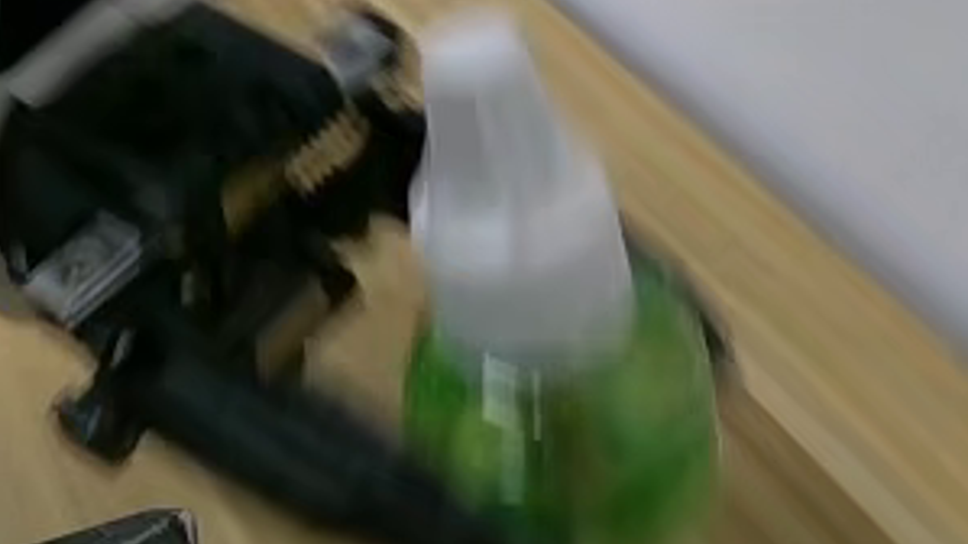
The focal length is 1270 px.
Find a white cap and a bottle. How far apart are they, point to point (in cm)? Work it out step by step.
White cap: at (516, 221), depth ≈ 16.7 cm
Bottle: at (561, 380), depth ≈ 18.0 cm
Offset in the image plane ≈ 2.2 cm
Depth offset = 18.0 − 16.7 = 1.3 cm
Total distance = √(offset in the image plane² + depth offset²) = √(2.2² + 1.3²) = 2.6 cm
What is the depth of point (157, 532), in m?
0.096
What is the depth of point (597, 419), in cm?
18.3
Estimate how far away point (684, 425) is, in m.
0.193
